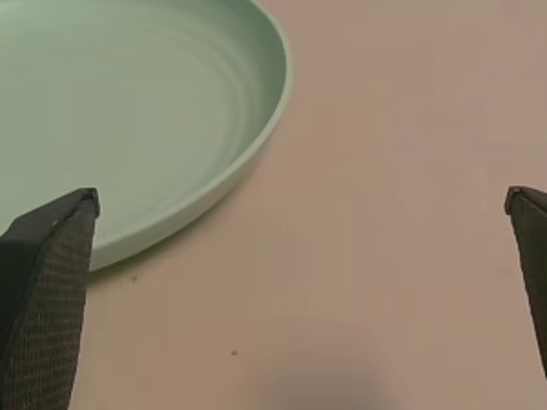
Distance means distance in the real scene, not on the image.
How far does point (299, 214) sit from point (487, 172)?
6.4cm

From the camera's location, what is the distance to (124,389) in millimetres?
184

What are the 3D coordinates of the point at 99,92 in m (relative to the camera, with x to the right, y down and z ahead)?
(-0.066, -0.043, 0.269)

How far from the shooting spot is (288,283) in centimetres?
20.8

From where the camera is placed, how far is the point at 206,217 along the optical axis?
0.225 meters

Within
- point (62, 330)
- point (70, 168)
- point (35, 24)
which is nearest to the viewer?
point (62, 330)

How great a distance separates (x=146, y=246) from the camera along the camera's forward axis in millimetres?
206

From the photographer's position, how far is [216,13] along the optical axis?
0.283 metres

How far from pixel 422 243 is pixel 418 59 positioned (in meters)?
0.093

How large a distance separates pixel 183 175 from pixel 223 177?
30 mm

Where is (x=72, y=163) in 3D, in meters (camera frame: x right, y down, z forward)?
(-0.068, -0.014, 0.239)

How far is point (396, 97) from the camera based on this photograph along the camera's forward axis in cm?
26.6

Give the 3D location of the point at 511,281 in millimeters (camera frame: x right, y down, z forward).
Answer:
(69, 22, 211)

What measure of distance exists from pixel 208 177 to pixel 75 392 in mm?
79

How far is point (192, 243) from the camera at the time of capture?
0.219m

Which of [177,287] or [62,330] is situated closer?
[62,330]

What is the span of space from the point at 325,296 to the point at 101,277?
6.6cm

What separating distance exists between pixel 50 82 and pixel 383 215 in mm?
140

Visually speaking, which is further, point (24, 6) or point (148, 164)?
point (24, 6)

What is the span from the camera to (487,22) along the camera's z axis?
0.296 m

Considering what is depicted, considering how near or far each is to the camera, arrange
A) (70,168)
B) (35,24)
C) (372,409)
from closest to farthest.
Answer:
1. (372,409)
2. (70,168)
3. (35,24)

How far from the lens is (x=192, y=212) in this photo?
0.208 meters
